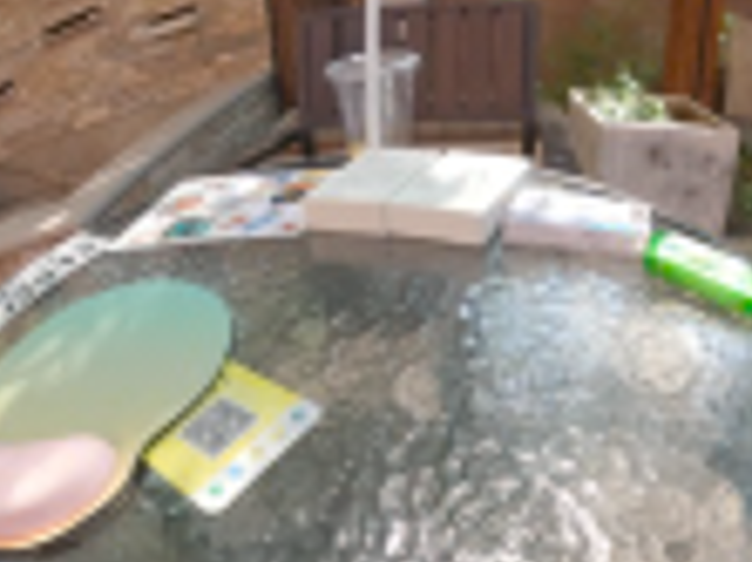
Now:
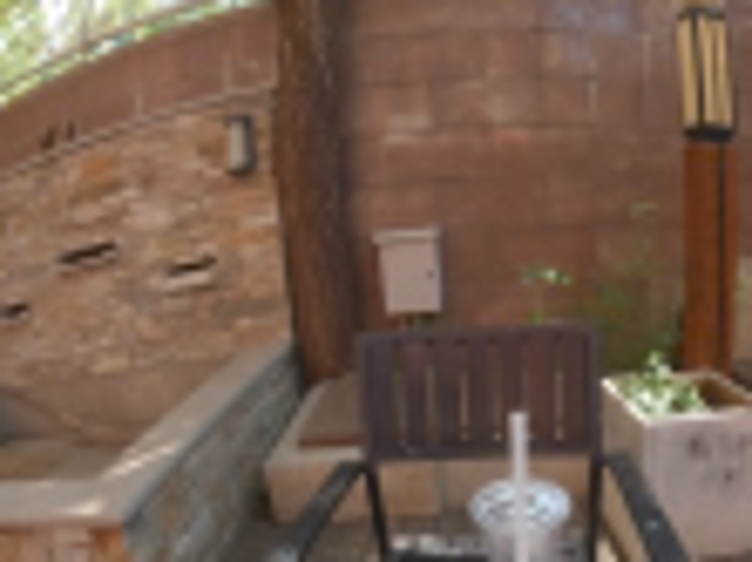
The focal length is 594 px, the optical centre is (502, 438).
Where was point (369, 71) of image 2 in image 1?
out of view
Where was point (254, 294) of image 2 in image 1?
[234, 31]
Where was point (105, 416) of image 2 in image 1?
[85, 166]
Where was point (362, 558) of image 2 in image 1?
hidden
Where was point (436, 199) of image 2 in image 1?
out of view
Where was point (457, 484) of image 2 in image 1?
hidden
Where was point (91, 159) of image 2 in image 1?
out of view
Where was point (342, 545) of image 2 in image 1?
hidden
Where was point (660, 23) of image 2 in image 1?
out of view
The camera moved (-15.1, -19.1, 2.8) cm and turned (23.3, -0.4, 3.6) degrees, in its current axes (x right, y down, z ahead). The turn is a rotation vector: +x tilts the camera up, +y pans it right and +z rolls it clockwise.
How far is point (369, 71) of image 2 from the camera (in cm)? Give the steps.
Same point in image 1: out of view, so can't triangulate
Depth by eye ≈ 276.9 cm
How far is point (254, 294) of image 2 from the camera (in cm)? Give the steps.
Same point in image 1: (234, 31)
Lens distortion: too large to triangulate
Depth by eye ≈ 294.5 cm
